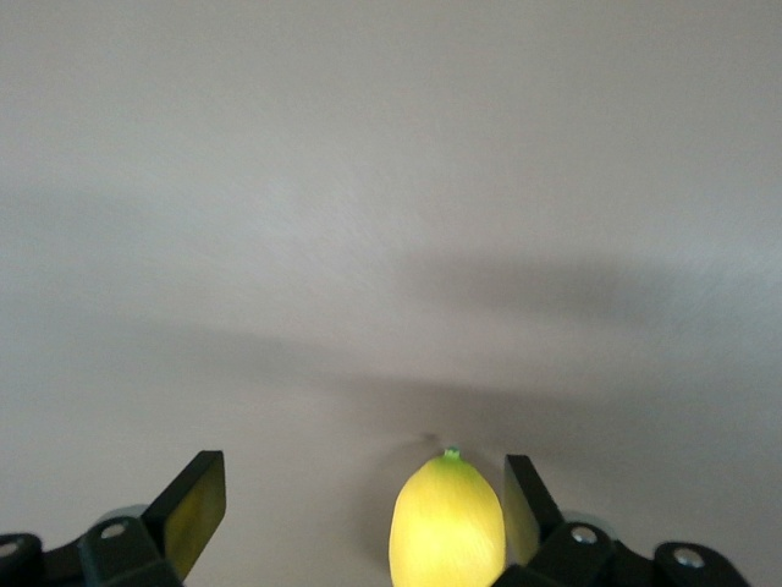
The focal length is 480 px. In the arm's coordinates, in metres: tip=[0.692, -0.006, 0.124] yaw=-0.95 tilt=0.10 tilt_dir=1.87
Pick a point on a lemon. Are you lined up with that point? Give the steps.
Lemon: at (446, 543)
Going straight down, the gripper lands at: (398, 389)
Offset right in the picture ≈ 0.028 m
Offset up in the picture ≈ -0.068 m
Picture right, in the arm's axes = (cos(yaw), sin(yaw)) = (cos(-0.95), sin(-0.95)) = (0.582, -0.813)
Picture up, in the arm's axes = (-sin(yaw), cos(yaw)) = (0.813, 0.582)
Move = offset right × picture right + offset up × picture up = 0.028 × (0.582, -0.813) + (-0.068) × (0.813, 0.582) = (-0.039, -0.062) m
Goal = tip + move = (0.692, -0.006) + (-0.039, -0.062) = (0.653, -0.068) m
Length of the move = √((-0.039)² + (-0.062)²) = 0.073 m
Lined up (within 0.02 m)? 0.073 ≥ 0.02, so no
